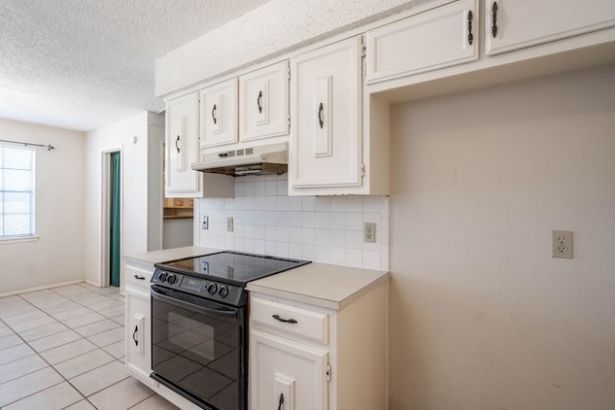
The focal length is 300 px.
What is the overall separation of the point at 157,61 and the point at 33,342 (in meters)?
2.84

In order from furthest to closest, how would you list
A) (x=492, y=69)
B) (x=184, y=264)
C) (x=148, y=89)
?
(x=148, y=89) > (x=184, y=264) > (x=492, y=69)

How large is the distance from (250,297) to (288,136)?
3.08 ft

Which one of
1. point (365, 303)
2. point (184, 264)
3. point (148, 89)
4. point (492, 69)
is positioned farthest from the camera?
point (148, 89)

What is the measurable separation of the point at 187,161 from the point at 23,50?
1.50 meters

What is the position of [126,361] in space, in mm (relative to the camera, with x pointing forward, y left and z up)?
(2205, 1328, -1153)

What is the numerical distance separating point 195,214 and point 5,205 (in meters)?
3.42

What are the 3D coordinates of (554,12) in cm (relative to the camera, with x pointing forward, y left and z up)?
(111, -91, 71)

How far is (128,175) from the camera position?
413cm

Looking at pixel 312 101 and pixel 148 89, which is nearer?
pixel 312 101

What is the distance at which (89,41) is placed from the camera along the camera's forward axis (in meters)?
2.19

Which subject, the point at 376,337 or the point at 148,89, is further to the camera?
the point at 148,89

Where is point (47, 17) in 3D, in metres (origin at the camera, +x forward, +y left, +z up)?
(1.91, 1.66, 1.20)

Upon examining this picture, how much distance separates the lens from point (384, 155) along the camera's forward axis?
1729mm

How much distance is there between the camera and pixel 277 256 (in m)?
2.22

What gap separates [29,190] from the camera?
4.37 meters

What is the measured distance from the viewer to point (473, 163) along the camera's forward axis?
61.5 inches

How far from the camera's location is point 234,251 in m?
2.48

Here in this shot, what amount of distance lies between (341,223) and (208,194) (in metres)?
1.07

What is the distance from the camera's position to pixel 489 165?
153 cm

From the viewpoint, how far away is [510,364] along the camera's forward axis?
147 centimetres

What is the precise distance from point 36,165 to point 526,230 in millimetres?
5839

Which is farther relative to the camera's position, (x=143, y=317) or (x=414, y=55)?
(x=143, y=317)
